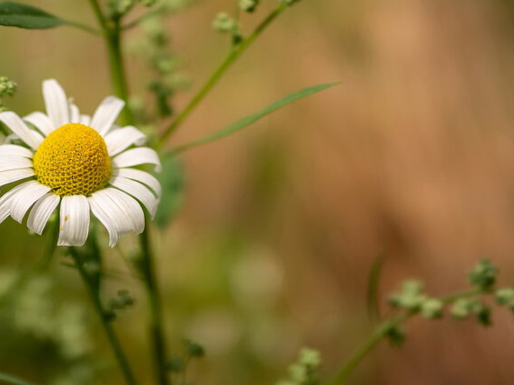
distance camera to the yellow disc floret at column 73, row 160 (meters) = 0.185
est. distance the yellow disc floret at column 73, row 160 to pixel column 31, row 182 (meters) = 0.007
range to pixel column 38, row 199 (meters) = 0.183
